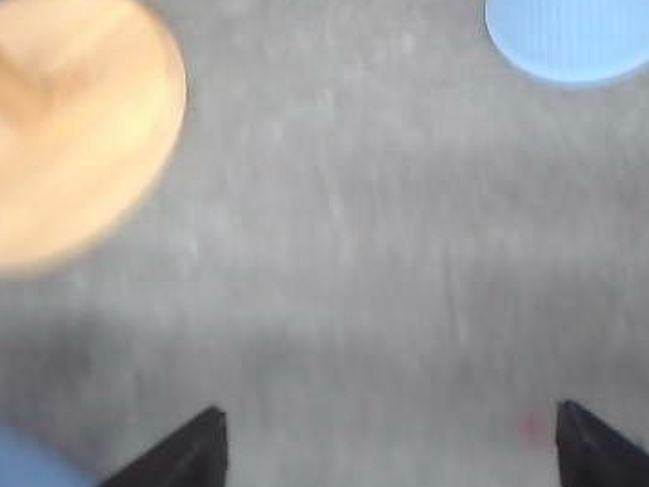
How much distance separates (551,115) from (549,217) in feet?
0.151

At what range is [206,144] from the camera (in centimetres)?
37.7

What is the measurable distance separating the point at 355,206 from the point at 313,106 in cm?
5.6

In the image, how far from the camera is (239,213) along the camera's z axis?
35.8cm

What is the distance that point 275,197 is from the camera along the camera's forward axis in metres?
0.356

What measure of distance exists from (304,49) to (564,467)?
0.296m

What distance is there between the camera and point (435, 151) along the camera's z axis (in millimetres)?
341

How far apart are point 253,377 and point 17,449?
89 millimetres

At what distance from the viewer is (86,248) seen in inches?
14.71

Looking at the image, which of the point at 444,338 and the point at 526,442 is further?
the point at 444,338

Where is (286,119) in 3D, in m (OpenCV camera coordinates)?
(-0.017, -0.056, 0.370)

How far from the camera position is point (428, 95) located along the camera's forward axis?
0.353m

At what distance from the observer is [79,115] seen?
38.9cm

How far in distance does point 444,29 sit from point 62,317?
8.19 inches

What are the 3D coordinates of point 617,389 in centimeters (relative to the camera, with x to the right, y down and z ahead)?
(10.3, 5.2, 28.3)

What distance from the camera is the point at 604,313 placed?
0.295 m

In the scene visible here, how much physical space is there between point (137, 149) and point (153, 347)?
0.092m

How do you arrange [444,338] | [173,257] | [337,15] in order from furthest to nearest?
1. [337,15]
2. [173,257]
3. [444,338]

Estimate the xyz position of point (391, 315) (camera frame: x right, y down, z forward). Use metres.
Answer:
(0.026, 0.028, 0.319)

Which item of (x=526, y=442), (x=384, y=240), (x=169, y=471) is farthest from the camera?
(x=384, y=240)

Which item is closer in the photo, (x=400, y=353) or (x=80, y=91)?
(x=400, y=353)

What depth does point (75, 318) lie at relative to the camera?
36.1 cm

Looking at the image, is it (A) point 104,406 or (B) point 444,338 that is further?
(A) point 104,406
